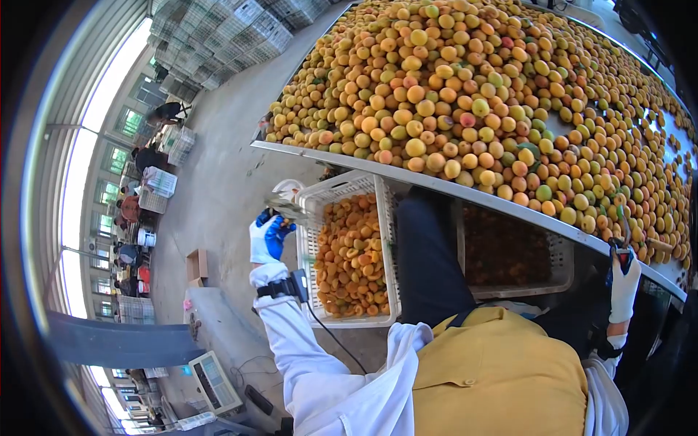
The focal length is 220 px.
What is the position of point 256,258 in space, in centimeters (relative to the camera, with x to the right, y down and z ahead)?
(-22.5, 7.8, 40.9)

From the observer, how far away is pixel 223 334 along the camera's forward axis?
2.951 feet

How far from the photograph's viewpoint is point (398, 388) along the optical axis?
0.661 feet

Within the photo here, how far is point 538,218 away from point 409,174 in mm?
299

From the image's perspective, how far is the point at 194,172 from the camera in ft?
6.41

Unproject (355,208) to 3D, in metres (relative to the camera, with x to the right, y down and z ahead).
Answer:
(-0.048, -0.049, 0.938)

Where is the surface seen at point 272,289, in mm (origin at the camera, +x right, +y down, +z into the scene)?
(-182, 135, 391)

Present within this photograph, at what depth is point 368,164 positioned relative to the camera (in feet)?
1.75

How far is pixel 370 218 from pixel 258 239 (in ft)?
1.62

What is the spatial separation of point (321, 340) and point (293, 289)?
0.70m

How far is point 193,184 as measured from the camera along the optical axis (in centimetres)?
191.9

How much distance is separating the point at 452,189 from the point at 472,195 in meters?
0.04

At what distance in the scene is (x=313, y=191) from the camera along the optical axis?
0.87 meters

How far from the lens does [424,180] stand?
47.2 centimetres

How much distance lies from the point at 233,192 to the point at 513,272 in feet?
5.96

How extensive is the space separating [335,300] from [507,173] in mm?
737

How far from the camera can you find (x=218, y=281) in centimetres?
139.0

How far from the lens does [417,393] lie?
7.93 inches
